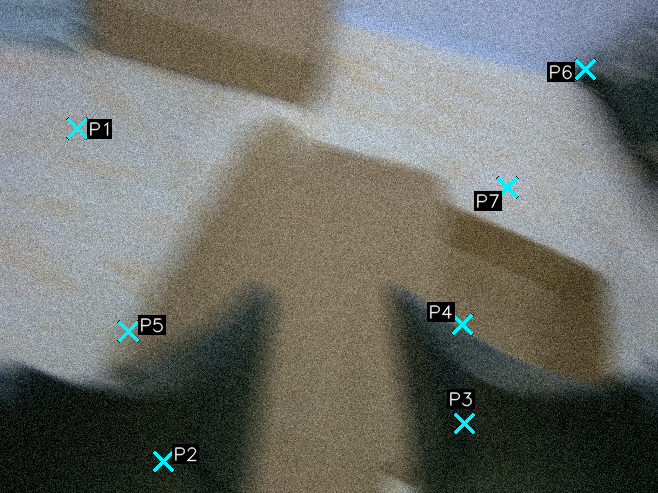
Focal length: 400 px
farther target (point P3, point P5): point P5
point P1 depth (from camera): 16.4 inches
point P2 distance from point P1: 18.0 inches
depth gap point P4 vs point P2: 14.5 inches
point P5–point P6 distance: 32.9 inches
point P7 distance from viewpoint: 21.4 inches
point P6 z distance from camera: 28.3 inches
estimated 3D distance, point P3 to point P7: 21.0 inches
